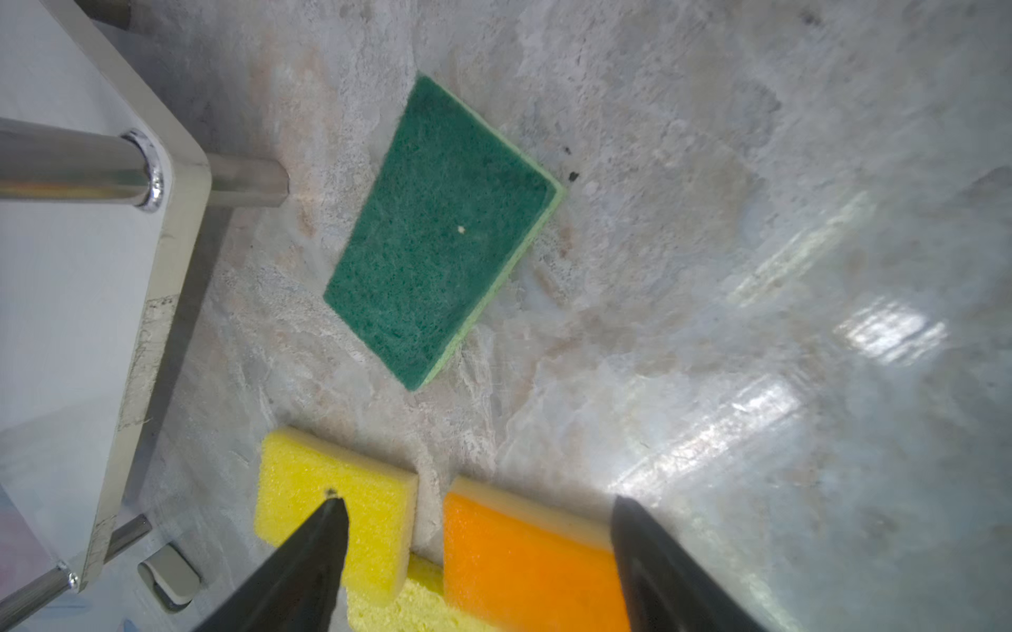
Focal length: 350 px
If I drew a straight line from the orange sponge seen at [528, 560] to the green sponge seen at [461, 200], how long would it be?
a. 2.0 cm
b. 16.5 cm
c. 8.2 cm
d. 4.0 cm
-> b. 16.5 cm
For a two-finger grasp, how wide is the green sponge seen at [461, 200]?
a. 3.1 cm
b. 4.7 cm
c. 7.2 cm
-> c. 7.2 cm
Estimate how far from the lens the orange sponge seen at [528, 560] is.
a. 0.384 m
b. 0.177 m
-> b. 0.177 m
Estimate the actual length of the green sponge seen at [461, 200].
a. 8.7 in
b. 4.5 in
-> b. 4.5 in
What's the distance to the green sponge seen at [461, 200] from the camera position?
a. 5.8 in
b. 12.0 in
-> a. 5.8 in
